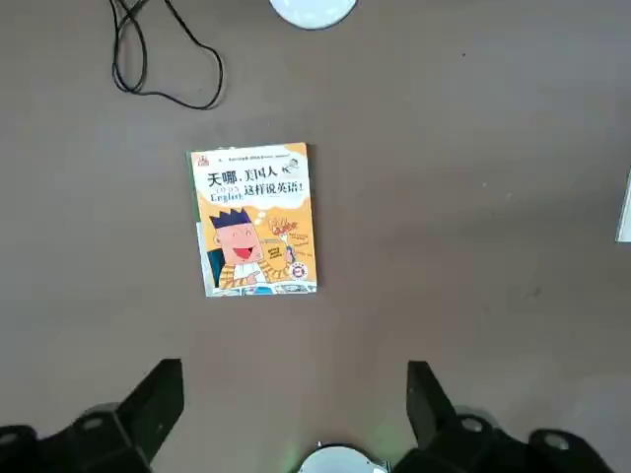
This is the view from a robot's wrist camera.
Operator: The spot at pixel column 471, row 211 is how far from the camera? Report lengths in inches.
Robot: 24in
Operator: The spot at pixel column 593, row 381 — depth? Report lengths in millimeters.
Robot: 678mm
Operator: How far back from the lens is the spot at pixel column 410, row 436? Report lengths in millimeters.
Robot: 717mm
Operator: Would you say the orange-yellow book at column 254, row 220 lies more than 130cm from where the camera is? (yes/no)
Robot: No
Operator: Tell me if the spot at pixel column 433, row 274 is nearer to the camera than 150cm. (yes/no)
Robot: Yes
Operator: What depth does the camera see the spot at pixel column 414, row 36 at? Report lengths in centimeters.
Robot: 55cm
